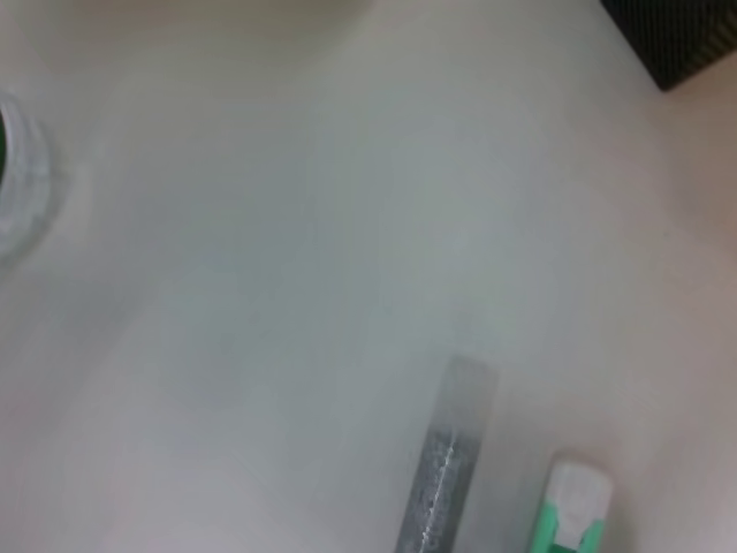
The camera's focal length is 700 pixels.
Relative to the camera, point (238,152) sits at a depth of 8 in.
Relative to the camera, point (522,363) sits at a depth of 8 in.
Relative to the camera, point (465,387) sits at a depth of 8 in.
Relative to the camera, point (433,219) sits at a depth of 8 in.
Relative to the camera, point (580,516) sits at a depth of 7 in.
